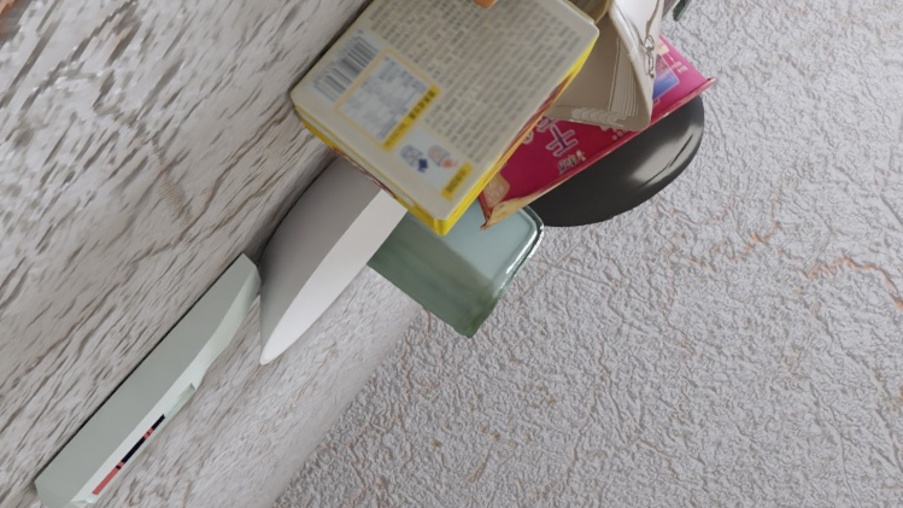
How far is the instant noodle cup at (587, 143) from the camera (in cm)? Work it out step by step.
Edge pixels: (478, 203), (687, 59)
True size ≈ 16.3 cm
Apparent size = √((687 − 478)² + (203 − 59)²) = 254 px
Focal length ≈ 1110 px
Distance from the camera = focal length × true size ÷ apparent size = 1110 × 16.3 ÷ 254 = 71.2 cm
